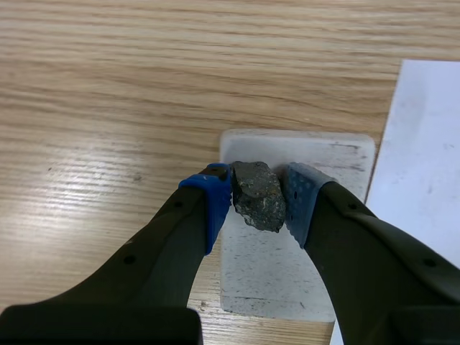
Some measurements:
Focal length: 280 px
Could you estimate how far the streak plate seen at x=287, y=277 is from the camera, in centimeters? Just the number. 14
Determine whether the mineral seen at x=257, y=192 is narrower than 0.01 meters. No.
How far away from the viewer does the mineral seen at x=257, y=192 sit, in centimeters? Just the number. 12
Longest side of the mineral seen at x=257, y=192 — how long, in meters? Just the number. 0.03
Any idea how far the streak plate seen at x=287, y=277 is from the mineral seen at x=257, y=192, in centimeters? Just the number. 5
